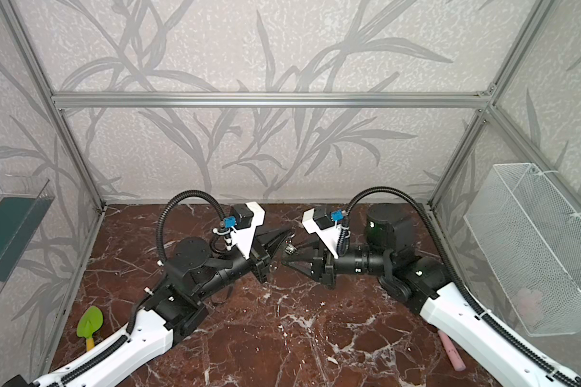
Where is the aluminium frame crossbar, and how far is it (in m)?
(59, 100), 0.942 m
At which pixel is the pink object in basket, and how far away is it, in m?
(528, 302), 0.745 m
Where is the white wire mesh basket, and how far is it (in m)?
(561, 289), 0.632 m
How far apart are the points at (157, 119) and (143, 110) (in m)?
0.043
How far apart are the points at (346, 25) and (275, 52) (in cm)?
17.8
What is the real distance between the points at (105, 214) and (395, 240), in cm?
99.5
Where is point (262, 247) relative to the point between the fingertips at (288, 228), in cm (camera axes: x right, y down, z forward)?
-5.0, 3.2, -4.7
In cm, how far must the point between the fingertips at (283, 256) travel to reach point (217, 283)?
15.1
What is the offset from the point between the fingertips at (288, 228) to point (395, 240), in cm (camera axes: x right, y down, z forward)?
15.4, 2.0, -10.4
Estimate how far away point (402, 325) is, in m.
0.949
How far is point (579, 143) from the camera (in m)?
0.741
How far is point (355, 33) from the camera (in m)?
0.861
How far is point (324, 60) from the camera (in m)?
0.908
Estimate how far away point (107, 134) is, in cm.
106.2
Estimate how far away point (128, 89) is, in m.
0.956
